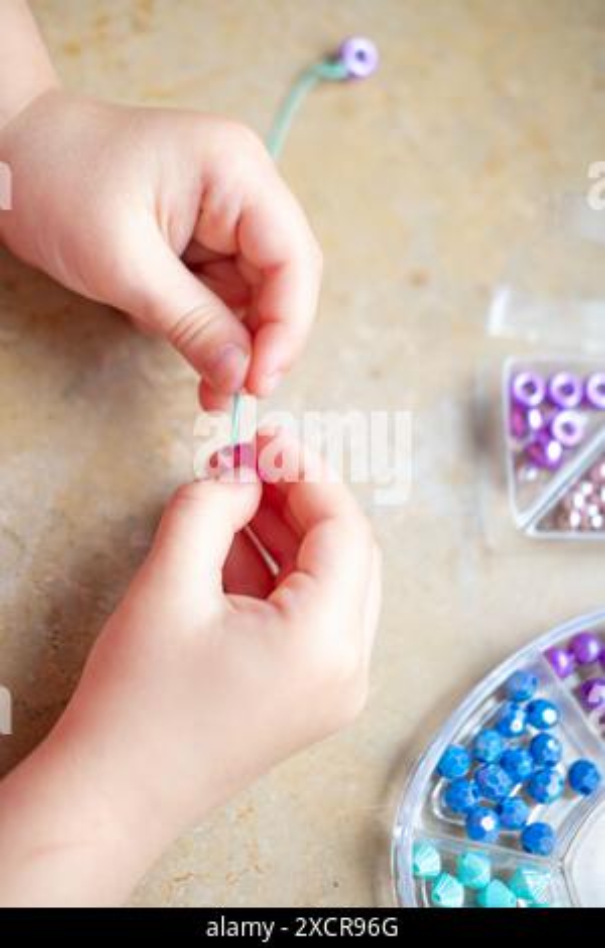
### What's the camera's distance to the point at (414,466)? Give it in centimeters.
Around 40.3 cm.

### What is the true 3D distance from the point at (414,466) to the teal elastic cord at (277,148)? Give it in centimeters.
The distance is about 8.1 cm.

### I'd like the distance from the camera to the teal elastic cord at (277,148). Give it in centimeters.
About 41.2 cm.

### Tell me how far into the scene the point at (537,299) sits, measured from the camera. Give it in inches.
Around 16.5 in.

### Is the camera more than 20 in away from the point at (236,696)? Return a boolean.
False

